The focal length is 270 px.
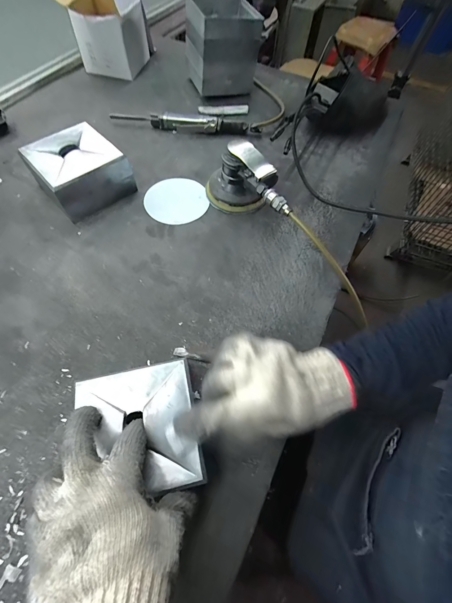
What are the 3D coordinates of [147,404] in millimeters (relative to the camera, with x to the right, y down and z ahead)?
(-85, 112, 298)

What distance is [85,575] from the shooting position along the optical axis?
177 mm

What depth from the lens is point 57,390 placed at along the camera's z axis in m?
0.338

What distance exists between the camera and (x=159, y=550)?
202 mm

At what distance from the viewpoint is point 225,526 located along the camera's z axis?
0.907 feet

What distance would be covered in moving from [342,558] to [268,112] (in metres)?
0.840

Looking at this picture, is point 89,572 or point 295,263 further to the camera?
point 295,263

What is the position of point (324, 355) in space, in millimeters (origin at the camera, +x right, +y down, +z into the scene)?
(114, 63, 315)

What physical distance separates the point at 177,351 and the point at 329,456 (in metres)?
0.252

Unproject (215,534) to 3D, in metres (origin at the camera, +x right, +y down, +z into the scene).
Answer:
(-0.011, 0.233, 0.272)

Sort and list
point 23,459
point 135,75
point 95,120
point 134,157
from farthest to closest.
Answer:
point 135,75
point 95,120
point 134,157
point 23,459

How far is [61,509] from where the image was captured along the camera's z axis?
212 millimetres

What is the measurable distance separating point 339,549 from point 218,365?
0.886 feet

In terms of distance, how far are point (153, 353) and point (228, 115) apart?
1.966ft

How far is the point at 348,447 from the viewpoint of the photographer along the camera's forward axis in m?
0.366

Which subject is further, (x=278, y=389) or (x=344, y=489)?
(x=344, y=489)

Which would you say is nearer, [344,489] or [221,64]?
[344,489]

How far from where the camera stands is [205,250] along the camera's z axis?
1.458 feet

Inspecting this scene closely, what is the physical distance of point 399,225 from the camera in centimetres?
140.5

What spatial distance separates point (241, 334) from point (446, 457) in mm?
208

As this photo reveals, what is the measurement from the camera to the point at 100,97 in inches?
25.95

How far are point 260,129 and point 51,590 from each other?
2.448 feet

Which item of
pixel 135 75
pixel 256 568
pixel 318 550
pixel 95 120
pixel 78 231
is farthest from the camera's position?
pixel 256 568
